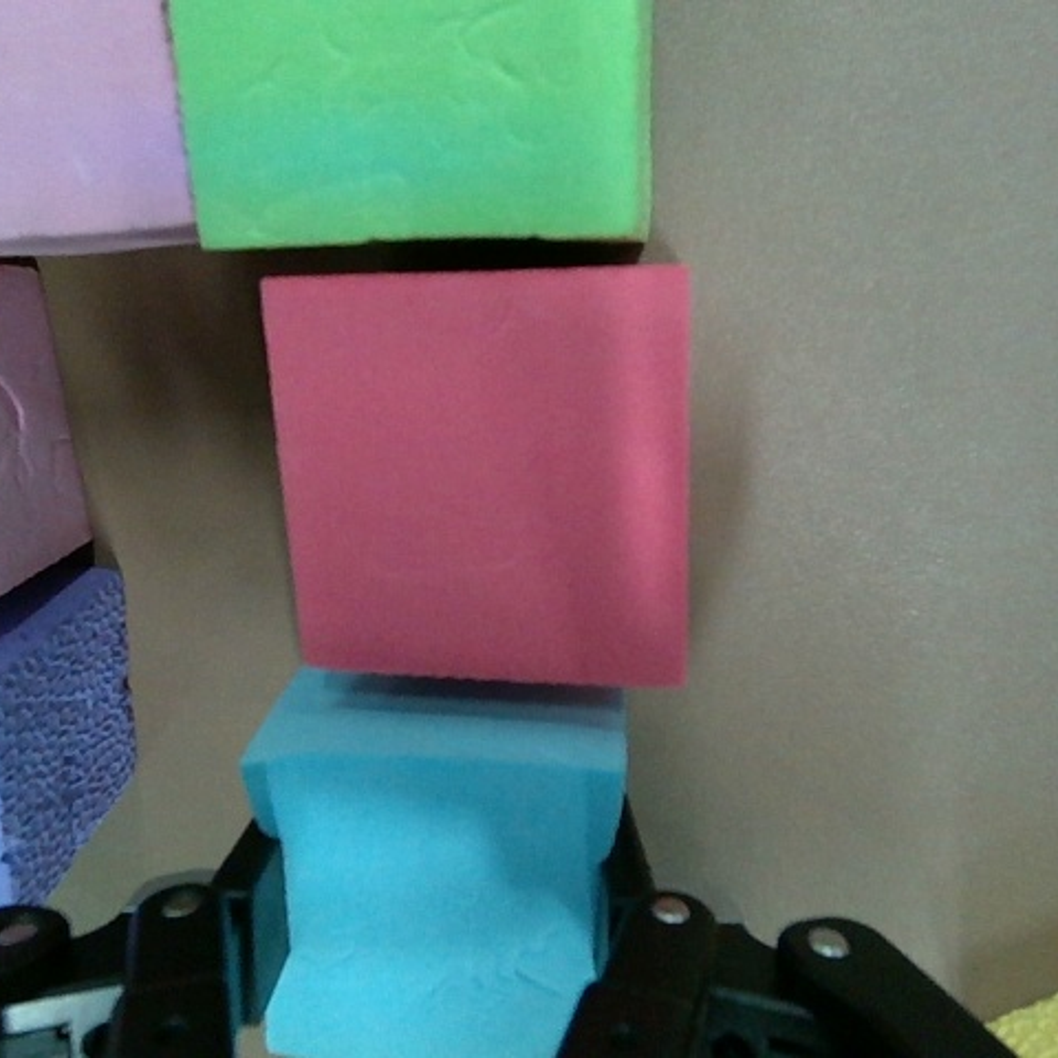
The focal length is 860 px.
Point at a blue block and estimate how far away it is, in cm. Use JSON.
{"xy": [439, 814], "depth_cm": 13.5}
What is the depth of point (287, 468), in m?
0.124
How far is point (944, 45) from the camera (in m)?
0.142
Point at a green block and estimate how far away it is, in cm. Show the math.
Location: (342, 120)
Edge pixels: (184, 124), (646, 124)
Apparent size = 646 - 184 = 462 px
Physical size: about 5.9 cm
Distance from the camera = focal length * physical size / apparent size = 860 * 5.9 / 462 = 11.0 cm
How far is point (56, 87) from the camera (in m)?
0.113
